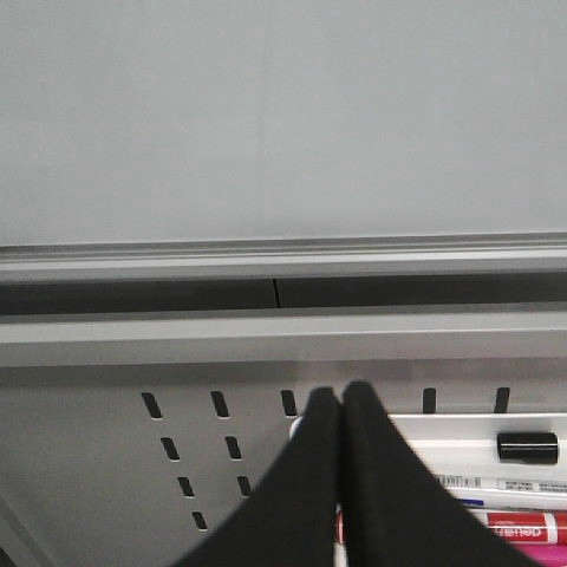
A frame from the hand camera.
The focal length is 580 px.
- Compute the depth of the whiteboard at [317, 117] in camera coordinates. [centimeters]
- About 22.5 centimeters
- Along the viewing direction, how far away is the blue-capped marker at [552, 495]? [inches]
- About 11.9 inches
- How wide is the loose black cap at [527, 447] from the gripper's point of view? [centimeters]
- About 1.9 centimeters
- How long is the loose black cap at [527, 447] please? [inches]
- About 1.3 inches
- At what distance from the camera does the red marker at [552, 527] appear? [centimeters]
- About 28.7 centimeters
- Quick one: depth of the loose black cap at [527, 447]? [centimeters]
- About 32.7 centimeters
